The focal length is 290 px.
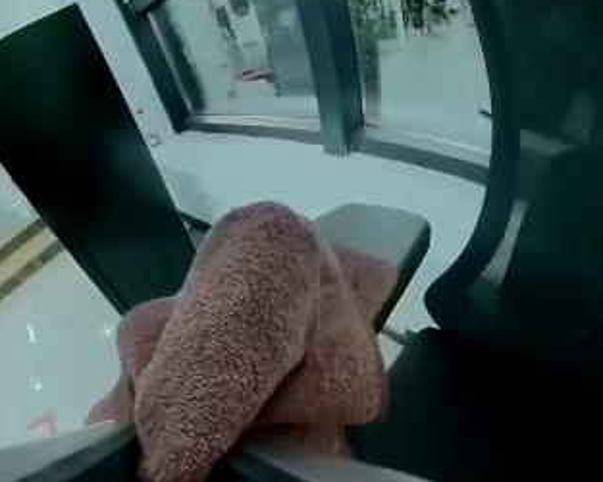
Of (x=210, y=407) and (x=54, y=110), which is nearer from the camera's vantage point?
(x=210, y=407)

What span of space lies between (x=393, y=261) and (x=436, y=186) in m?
0.670

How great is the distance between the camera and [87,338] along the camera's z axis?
0.951 meters

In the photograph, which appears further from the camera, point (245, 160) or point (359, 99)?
point (245, 160)

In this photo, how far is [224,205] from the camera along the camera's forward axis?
1.092m

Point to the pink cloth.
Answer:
[259,332]

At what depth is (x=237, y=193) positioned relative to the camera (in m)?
0.994

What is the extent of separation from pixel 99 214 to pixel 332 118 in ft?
2.449

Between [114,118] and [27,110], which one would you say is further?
[114,118]

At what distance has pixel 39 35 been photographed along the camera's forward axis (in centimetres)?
44.3

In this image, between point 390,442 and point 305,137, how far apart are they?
92.0cm

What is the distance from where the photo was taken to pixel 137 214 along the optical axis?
0.836 m

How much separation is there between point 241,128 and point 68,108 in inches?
28.41

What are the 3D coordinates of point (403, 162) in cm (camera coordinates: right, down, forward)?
(29.1, -21.6, 86.6)

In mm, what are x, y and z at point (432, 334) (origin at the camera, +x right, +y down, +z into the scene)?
(211, 138, 467)

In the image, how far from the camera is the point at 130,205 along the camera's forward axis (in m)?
0.804

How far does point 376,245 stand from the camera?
0.662 feet

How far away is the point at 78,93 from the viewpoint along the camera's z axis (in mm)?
573
